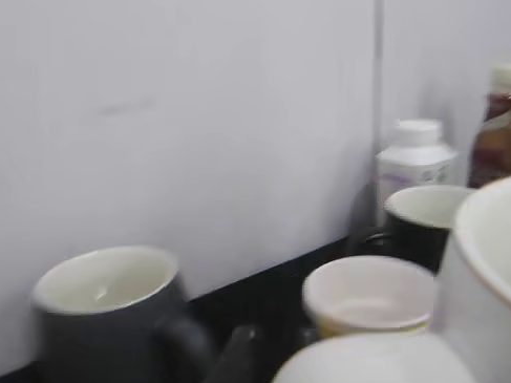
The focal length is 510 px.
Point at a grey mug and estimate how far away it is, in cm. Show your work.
Location: (108, 322)
Edge pixels: (41, 376), (189, 310)
Size in pixels = sqrt((189 - 41)^2 + (376 - 310)^2) = 162 px
Actual size ≈ 9.5 cm
Depth = focal length * actual size / size in pixels = 510 * 9.5 / 162 = 29.9 cm
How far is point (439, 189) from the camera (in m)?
0.415
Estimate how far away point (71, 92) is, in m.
0.337
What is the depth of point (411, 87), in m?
0.546
